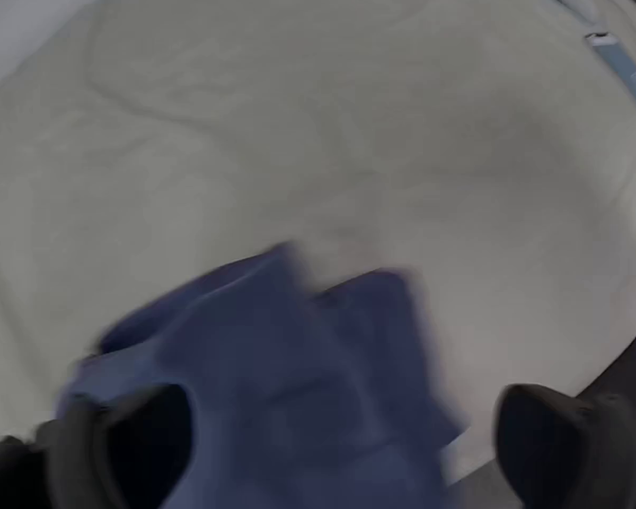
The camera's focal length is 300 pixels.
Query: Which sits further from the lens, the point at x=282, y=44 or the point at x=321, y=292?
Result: It would be the point at x=282, y=44.
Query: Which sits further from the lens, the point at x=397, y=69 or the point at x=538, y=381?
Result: It would be the point at x=397, y=69.
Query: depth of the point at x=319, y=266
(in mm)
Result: Roughly 150 millimetres from the viewpoint.
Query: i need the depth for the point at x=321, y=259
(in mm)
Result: Approximately 151 millimetres.
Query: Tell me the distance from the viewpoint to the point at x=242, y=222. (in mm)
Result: Maybe 158 millimetres.
